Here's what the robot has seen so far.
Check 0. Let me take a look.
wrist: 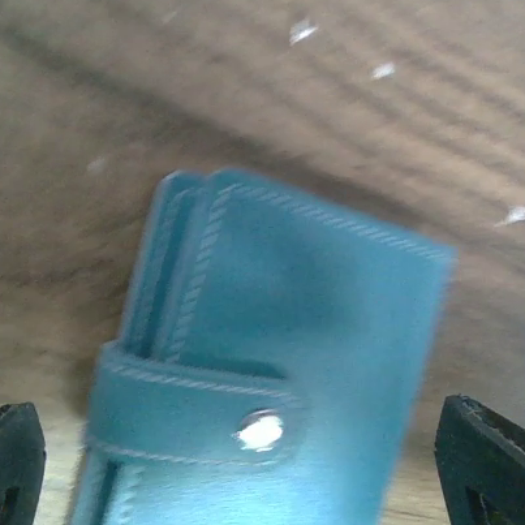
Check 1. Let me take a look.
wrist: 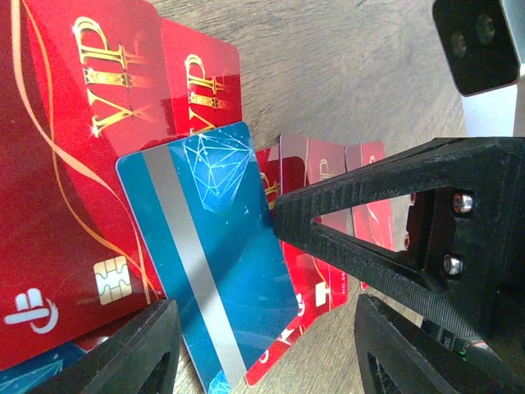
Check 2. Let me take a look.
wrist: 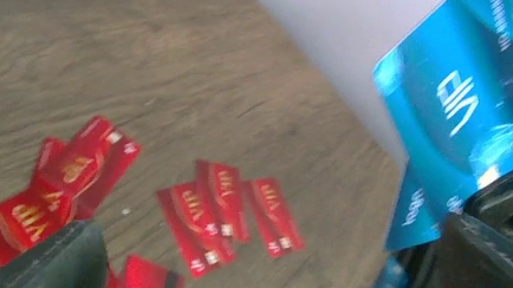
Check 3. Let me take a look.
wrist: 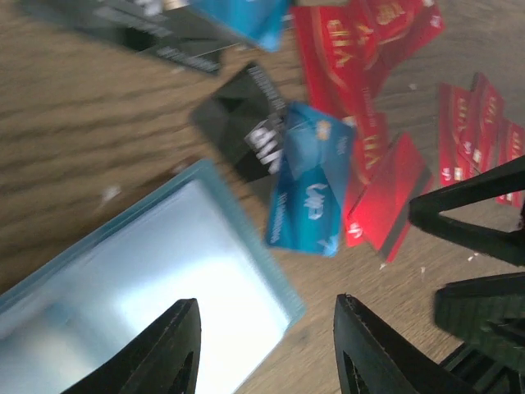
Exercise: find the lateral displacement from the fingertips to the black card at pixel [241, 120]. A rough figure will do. That's 14 millimeters to the left.
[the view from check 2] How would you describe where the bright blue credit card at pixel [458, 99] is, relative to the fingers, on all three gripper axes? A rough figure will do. Go 55 millimeters to the right, 8 millimeters up and 49 millimeters forward.
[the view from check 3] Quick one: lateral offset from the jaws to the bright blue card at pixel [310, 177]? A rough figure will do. About 26 millimeters to the right, I think.
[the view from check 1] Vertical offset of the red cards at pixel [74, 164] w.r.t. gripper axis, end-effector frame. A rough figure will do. Moving 47 millimeters up aligns it.
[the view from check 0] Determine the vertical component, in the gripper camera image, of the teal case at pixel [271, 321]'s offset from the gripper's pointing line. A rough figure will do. Should be 8 millimeters up.
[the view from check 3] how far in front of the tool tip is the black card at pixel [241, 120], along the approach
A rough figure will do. 101 millimeters from the fingertips.
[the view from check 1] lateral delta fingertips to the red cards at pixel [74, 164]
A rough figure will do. 47 millimeters to the left, approximately.
